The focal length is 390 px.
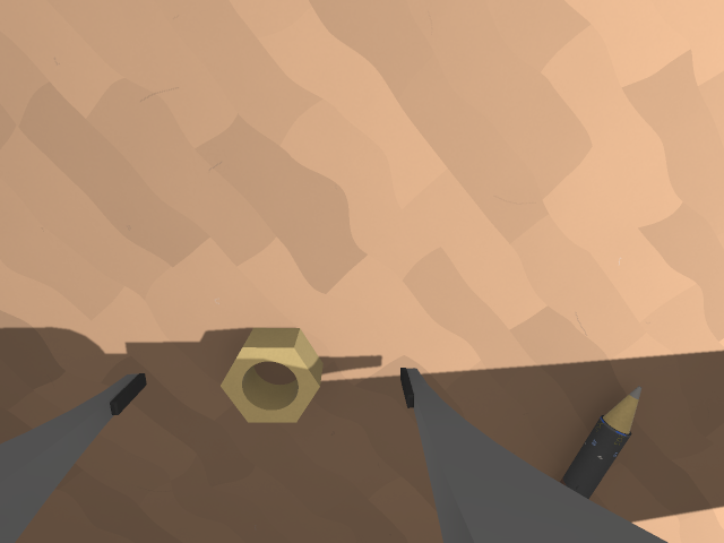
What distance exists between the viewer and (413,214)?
11.7cm

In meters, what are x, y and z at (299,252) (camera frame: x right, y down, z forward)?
(-0.019, -0.006, 0.119)

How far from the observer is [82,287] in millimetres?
121

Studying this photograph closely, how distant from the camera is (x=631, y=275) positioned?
4.87 inches

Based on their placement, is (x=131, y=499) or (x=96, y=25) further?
(x=131, y=499)

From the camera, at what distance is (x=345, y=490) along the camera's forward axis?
14.6 centimetres

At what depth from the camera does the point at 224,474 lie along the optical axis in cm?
14.3

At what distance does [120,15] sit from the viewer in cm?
10.0

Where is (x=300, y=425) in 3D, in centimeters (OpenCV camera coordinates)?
(-2.2, 5.4, 13.8)

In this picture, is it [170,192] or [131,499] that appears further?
[131,499]

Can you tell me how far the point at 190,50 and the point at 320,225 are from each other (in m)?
0.057

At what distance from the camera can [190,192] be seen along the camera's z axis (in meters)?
0.114

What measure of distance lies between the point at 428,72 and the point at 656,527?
0.622 feet

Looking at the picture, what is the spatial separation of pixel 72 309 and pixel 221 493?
3.28 inches

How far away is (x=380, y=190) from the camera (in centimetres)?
11.4

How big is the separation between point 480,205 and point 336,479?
110mm

